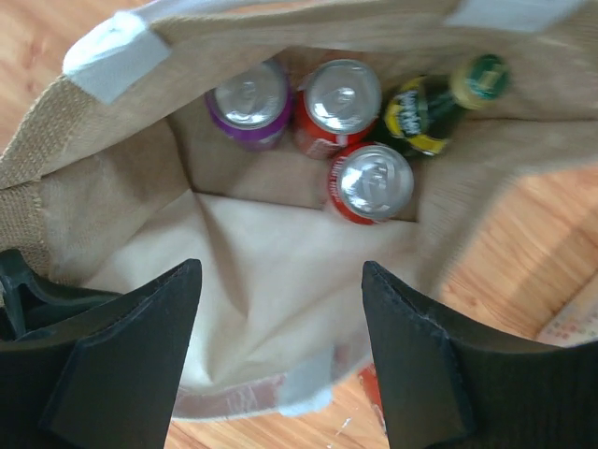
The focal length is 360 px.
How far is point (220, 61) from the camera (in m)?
0.205
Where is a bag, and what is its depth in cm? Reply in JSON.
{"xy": [112, 187], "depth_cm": 23.4}
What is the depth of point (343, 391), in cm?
39.5
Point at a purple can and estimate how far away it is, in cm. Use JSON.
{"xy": [247, 99], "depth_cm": 25.8}
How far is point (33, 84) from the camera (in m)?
0.356
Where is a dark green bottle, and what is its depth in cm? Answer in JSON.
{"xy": [425, 108], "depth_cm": 24.9}
